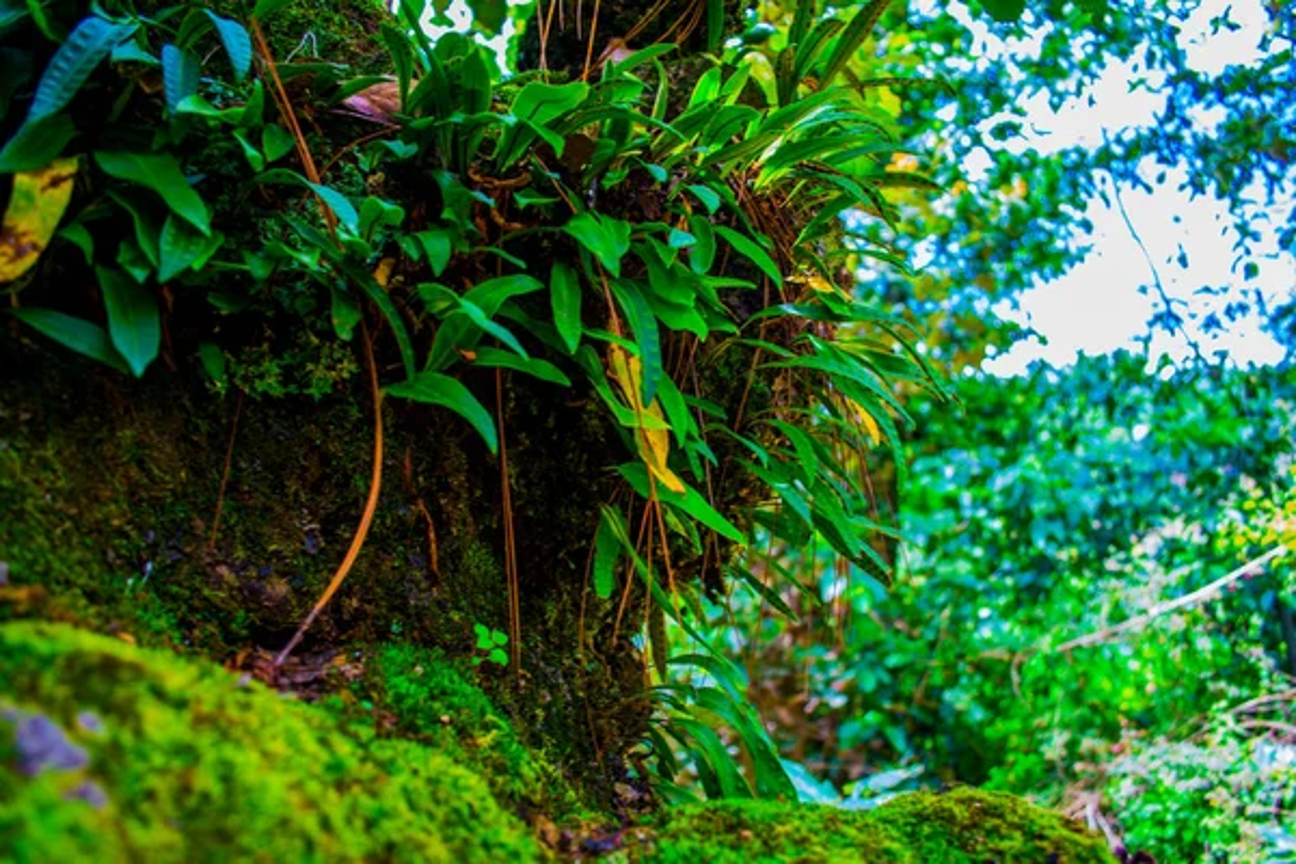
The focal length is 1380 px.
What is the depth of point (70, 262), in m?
0.69
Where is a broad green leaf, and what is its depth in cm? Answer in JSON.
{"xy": [642, 335], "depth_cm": 78.4}
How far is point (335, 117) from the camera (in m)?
0.80
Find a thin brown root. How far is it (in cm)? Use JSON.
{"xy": [366, 519], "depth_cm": 75.4}
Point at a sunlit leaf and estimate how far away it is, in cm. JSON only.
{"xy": [448, 400], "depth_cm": 74.7}
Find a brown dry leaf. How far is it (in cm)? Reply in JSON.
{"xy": [653, 413], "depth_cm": 82.7}
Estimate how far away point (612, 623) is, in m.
0.91
